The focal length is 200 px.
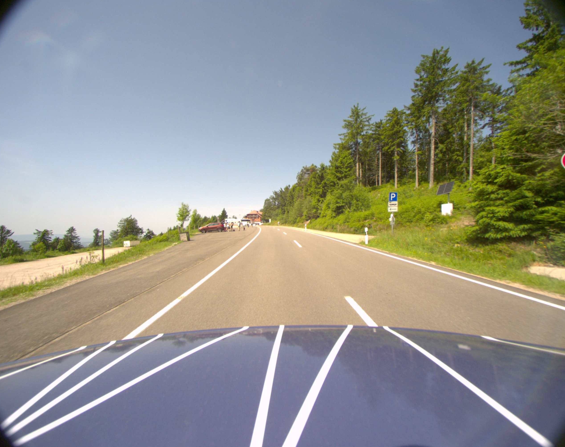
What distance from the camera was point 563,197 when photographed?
6941mm

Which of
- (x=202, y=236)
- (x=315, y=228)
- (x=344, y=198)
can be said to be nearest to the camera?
(x=202, y=236)

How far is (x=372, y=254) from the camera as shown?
32.8 feet

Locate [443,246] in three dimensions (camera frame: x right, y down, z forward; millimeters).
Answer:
(7775, 1126, 9804)

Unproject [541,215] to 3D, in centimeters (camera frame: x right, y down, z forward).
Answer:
(803, -24, 627)

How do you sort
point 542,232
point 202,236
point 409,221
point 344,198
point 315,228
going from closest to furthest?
point 542,232, point 409,221, point 202,236, point 344,198, point 315,228

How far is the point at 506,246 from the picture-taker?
7185mm

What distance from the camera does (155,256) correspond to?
1166cm

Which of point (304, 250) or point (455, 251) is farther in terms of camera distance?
point (304, 250)

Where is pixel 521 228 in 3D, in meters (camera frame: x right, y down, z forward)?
(8.31, 0.18, 7.06)

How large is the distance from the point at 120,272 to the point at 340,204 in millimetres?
30081

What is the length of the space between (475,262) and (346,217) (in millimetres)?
21668

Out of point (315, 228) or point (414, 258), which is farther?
point (315, 228)

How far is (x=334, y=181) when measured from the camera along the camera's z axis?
4297 cm

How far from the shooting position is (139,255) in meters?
12.4

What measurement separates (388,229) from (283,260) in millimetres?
16696

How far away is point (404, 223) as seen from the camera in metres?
20.4

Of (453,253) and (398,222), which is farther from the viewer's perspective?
(398,222)

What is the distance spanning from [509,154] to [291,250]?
9780 millimetres

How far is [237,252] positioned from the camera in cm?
1122

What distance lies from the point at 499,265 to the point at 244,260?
927 cm

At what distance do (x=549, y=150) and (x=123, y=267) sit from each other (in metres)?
17.2

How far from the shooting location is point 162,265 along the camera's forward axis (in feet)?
28.7
